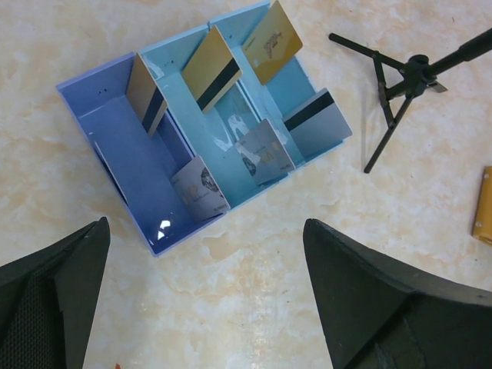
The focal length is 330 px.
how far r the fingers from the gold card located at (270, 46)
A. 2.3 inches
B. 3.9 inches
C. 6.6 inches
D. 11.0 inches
D

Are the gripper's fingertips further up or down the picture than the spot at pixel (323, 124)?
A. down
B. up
A

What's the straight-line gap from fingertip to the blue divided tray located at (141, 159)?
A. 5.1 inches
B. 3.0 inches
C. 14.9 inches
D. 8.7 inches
D

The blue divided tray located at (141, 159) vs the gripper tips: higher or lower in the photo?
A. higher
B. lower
A

